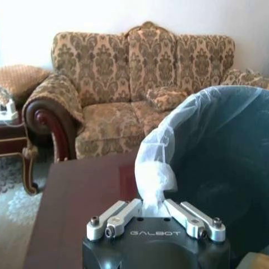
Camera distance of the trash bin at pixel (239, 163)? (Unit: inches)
10.2in
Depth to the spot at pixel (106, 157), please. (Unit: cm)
102.8cm
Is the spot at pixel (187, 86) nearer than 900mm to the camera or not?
Nope
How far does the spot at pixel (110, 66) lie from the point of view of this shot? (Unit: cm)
189.9cm
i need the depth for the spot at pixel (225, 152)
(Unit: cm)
25.5cm
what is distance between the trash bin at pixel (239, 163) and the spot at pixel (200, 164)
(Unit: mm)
56mm
